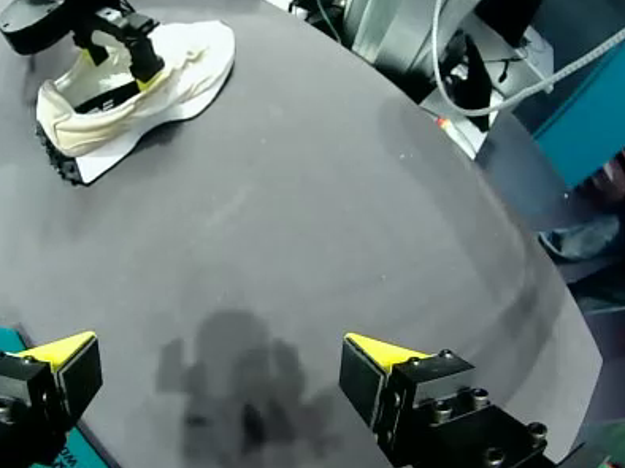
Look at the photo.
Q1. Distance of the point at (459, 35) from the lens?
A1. 0.903 m.

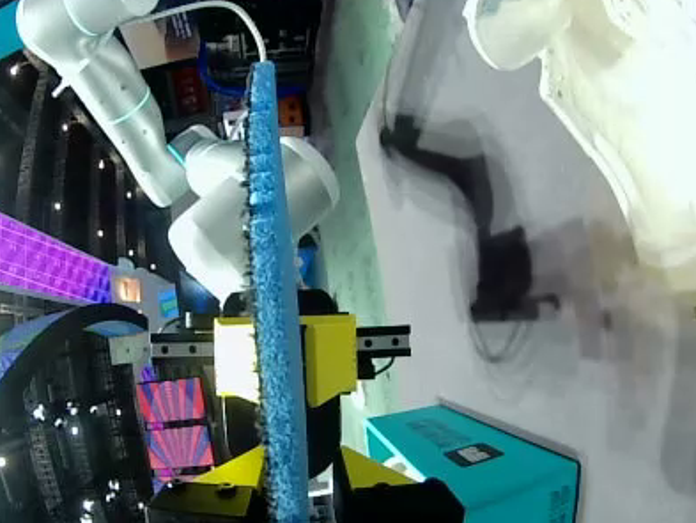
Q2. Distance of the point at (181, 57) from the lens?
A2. 4.413 m.

